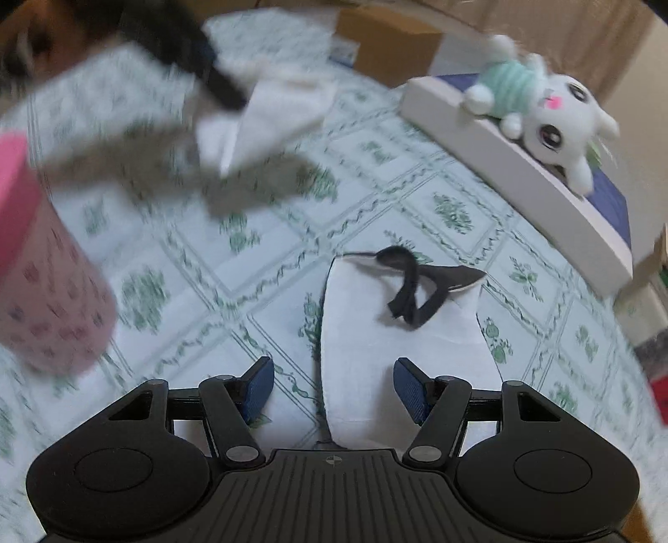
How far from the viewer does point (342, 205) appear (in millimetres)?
254

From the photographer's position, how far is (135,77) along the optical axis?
1.004 feet

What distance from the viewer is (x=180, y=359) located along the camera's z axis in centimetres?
17.1

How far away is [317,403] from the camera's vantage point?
17.4 cm

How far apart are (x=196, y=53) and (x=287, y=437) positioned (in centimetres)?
23.0

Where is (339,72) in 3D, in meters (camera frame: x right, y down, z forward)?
(0.010, -0.326, 0.390)

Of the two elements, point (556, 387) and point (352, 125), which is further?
point (352, 125)

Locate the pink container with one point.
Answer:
(45, 267)

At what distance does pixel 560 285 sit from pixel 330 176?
10.27 inches

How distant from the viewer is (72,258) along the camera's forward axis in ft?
0.408

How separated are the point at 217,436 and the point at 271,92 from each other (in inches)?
7.42

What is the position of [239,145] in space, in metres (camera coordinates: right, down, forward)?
(-0.059, -0.090, 0.177)

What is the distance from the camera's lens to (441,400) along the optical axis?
3.15 inches

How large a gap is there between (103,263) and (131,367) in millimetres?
86

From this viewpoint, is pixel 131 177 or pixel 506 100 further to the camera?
pixel 506 100

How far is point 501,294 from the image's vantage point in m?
0.244

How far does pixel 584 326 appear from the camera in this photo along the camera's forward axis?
24.8 centimetres
